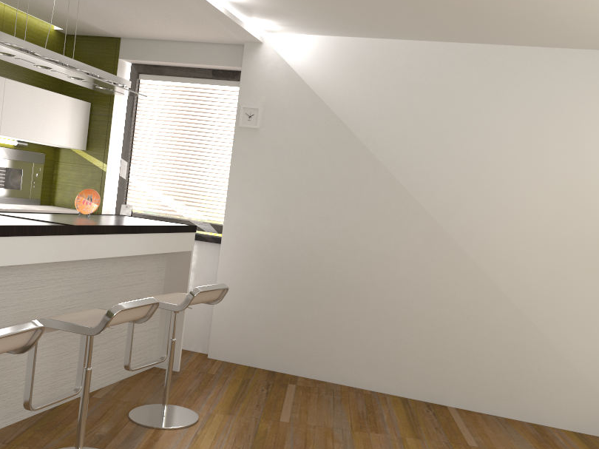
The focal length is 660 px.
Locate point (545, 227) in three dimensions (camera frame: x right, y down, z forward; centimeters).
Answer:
(180, 2, 476)

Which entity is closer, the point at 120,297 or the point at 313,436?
the point at 313,436

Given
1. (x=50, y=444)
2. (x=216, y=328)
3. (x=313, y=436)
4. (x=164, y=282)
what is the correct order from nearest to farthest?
1. (x=50, y=444)
2. (x=313, y=436)
3. (x=164, y=282)
4. (x=216, y=328)

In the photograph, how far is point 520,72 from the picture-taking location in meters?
4.81

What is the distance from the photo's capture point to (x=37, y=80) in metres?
5.82

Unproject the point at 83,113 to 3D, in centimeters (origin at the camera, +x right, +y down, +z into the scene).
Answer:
(-193, -99, 594)

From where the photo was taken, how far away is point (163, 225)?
179 inches

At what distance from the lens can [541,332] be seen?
15.6 feet

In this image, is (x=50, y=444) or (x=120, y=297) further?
(x=120, y=297)

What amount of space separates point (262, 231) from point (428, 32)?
6.64ft

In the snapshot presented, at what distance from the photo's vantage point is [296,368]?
5334 mm

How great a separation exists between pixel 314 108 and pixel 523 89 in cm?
161

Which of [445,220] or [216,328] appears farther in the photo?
[216,328]

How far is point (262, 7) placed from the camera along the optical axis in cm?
472

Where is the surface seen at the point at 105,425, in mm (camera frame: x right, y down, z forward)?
(-1115, 1157, 3791)

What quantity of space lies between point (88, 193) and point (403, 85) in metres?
2.47

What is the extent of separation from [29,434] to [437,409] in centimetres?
281

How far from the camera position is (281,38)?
538 centimetres

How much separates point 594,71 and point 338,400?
3015 mm

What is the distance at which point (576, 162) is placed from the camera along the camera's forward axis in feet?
15.4

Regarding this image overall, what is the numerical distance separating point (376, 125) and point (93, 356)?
8.78 feet

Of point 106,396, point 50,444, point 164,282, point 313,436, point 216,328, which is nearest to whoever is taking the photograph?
point 50,444

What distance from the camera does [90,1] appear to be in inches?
190
